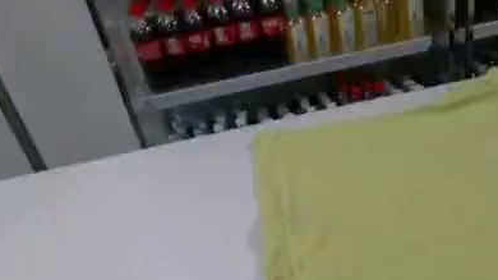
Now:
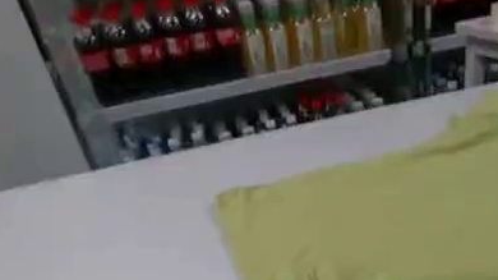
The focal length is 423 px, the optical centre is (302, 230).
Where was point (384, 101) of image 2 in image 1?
[423, 87]
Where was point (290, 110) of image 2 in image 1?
[330, 97]
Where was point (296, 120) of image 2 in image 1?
[335, 105]
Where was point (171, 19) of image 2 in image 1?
[219, 10]
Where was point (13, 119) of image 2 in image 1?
[70, 107]
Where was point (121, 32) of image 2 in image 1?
[173, 23]
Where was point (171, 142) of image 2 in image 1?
[216, 127]
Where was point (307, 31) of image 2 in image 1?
[348, 19]
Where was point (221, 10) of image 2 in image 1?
[266, 0]
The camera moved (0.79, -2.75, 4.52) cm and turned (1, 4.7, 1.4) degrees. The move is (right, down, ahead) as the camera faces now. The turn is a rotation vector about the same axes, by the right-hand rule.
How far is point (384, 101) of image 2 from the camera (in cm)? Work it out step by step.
Same point in image 1: (423, 87)
Lens distortion: small
Corrected for the turn = (423, 87) rotated by (-1, -4.7, -1.4) degrees = (382, 95)
Disparity in y = 95 - 101 = -6 px, too small to triangulate
Estimated depth ≈ 142.8 cm
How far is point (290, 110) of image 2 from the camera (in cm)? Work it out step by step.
Same point in image 1: (330, 97)
Lens distortion: small
Corrected for the turn = (330, 97) rotated by (-1, -4.7, -1.4) degrees = (292, 105)
Disparity in y = 105 - 110 = -5 px, too small to triangulate
Estimated depth ≈ 140.3 cm
